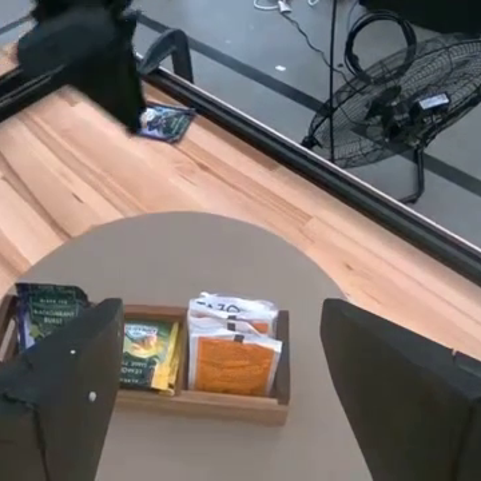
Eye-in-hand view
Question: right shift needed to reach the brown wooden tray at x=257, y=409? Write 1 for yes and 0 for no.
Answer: 1

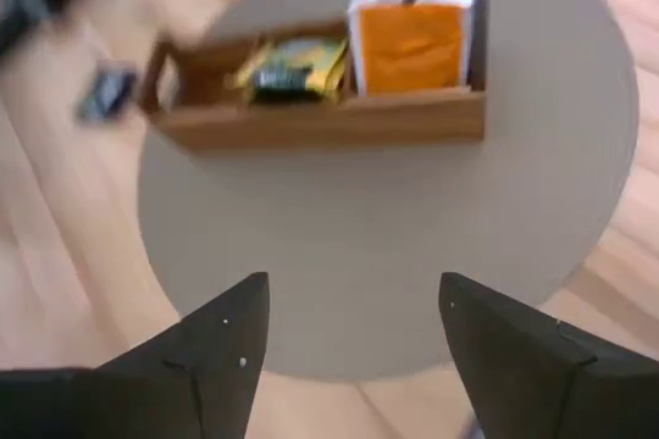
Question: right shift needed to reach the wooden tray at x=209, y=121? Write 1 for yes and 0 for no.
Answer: 0

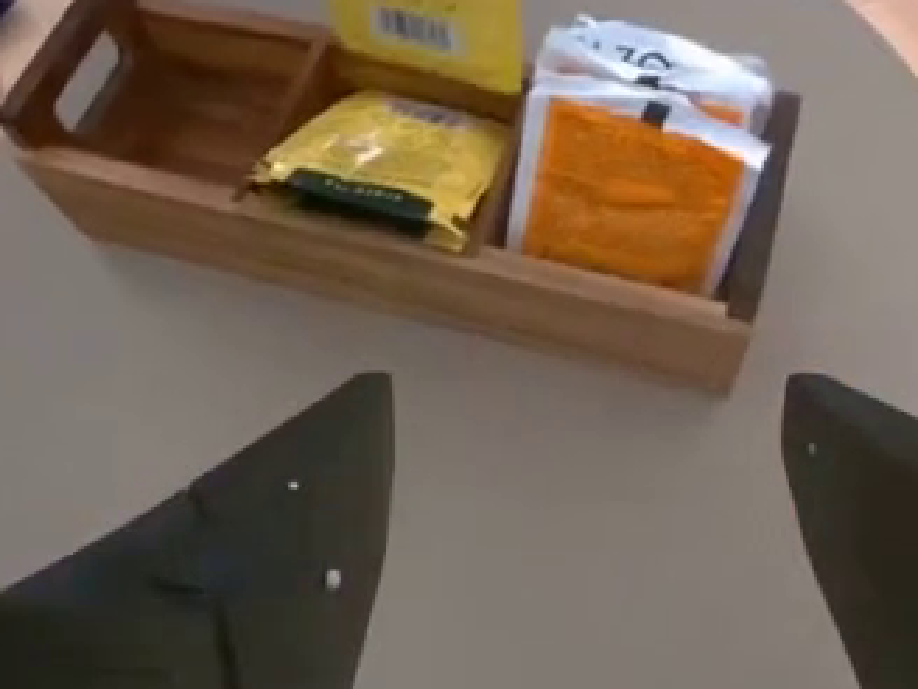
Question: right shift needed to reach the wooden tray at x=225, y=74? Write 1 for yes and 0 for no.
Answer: 0

